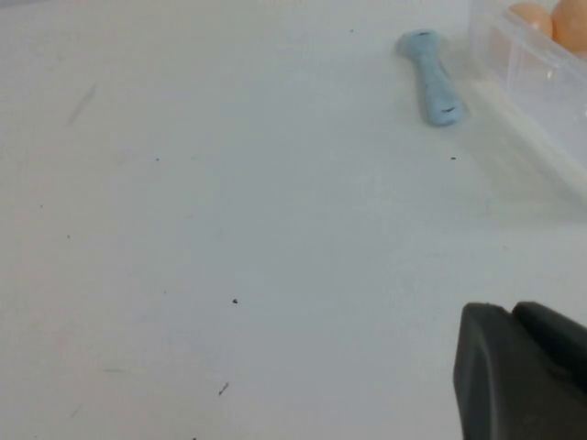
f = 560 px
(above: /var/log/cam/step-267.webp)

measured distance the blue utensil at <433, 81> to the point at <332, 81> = 84 millimetres.
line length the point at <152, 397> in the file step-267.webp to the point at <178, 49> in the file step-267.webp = 390 millimetres.
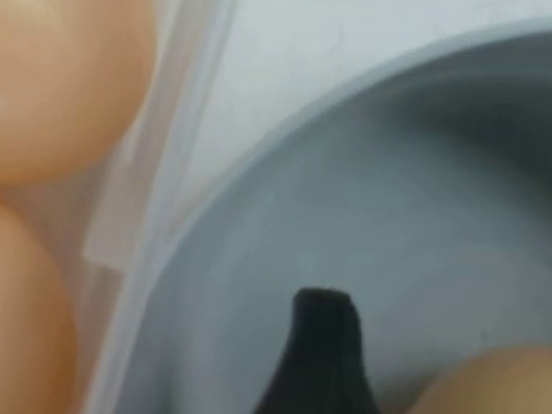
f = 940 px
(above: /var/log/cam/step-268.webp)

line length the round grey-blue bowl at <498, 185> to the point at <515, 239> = 11 millimetres.
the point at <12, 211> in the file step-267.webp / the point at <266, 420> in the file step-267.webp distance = 250 millimetres.
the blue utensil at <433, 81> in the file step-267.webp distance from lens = 423 millimetres.
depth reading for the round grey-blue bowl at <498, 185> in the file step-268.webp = 170 millimetres.
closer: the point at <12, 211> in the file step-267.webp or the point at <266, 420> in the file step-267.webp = The point at <266, 420> in the file step-267.webp.
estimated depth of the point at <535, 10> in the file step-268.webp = 169 millimetres.
